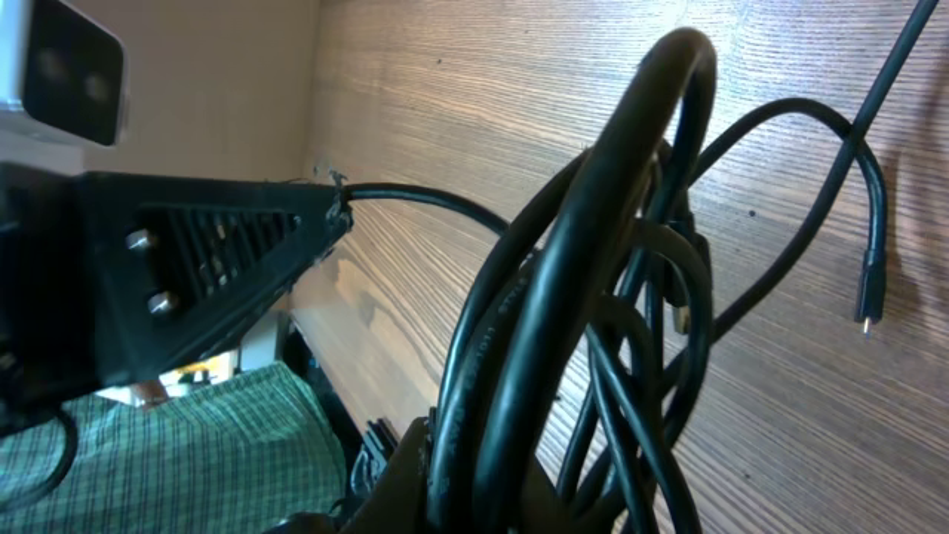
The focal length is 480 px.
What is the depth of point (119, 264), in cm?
14.5
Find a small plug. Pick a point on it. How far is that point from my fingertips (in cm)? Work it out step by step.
Where the fingertips would meet: pixel (468, 442), depth ≈ 9.5 cm
Small plug: pixel (868, 313), depth ≈ 19.4 cm
Forward = object depth - fingertip depth = 19.4 - 9.5 = 9.9 cm
Right of the fingertips ≈ 16.3 cm
Down from the fingertips ≈ -1.5 cm
Distance = √(forward² + right² + down²) = √(9.9² + 16.3² + (-1.5)²) = 19.1 cm
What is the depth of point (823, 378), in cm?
20.9
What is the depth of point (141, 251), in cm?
14.7
